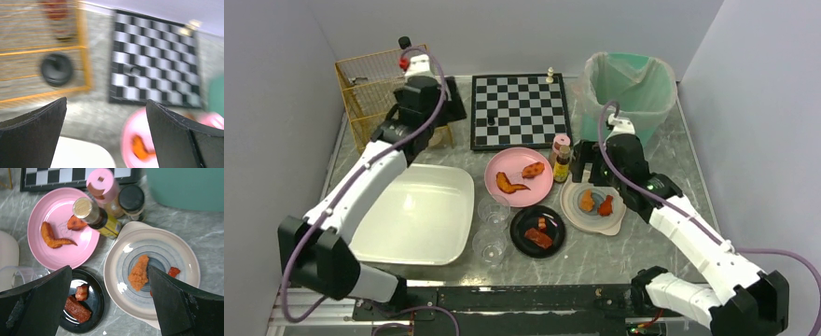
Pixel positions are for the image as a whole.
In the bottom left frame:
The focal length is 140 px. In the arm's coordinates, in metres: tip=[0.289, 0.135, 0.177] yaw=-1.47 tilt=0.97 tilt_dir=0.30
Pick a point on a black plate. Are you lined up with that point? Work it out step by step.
Black plate: at (94, 308)
Spot straight below the gripper: (132, 264)
Gap right in the picture ~ -0.091 m
Gap up in the picture ~ -0.103 m
Picture right, in the arm's axes = (cos(yaw), sin(yaw)) = (cos(-1.47), sin(-1.47)) = (0.101, -0.995)
Picture up, in the arm's axes = (-sin(yaw), cos(yaw)) = (0.995, 0.101)
Move = gap right * picture right + gap up * picture up = -0.091 * (0.101, -0.995) + (-0.103) * (0.995, 0.101) = (-0.112, 0.080) m
New position = tip + move = (0.289, 0.135) + (-0.112, 0.080) = (0.177, 0.215) m
Length of the move = sqrt((-0.112)**2 + 0.080**2) = 0.138 m
Lined up (within 0.02 m)? 0.138 >= 0.02, so no
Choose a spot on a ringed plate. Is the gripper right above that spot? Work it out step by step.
Ringed plate: at (160, 256)
Spot straight below the gripper: (132, 264)
Gap right in the picture ~ 0.057 m
Gap up in the picture ~ 0.016 m
Picture right, in the arm's axes = (cos(yaw), sin(yaw)) = (cos(-1.47), sin(-1.47)) = (0.101, -0.995)
Picture up, in the arm's axes = (-sin(yaw), cos(yaw)) = (0.995, 0.101)
Move = gap right * picture right + gap up * picture up = 0.057 * (0.101, -0.995) + 0.016 * (0.995, 0.101) = (0.022, -0.055) m
New position = tip + move = (0.289, 0.135) + (0.022, -0.055) = (0.311, 0.080) m
Length of the move = sqrt(0.022**2 + (-0.055)**2) = 0.059 m
Lined up (within 0.02 m)? 0.059 >= 0.02, so no
